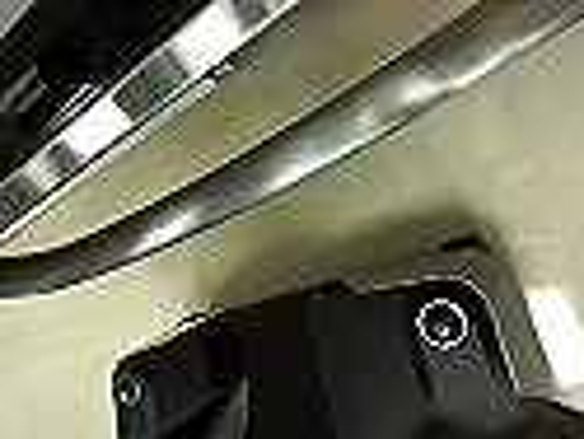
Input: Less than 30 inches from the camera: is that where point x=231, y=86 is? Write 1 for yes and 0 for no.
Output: 0
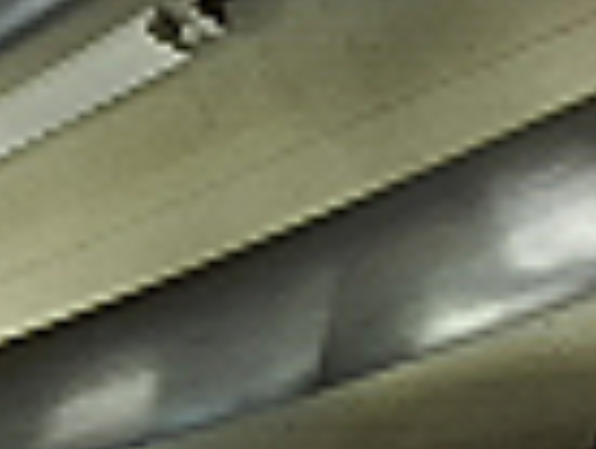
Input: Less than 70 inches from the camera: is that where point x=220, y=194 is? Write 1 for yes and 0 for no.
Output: 1
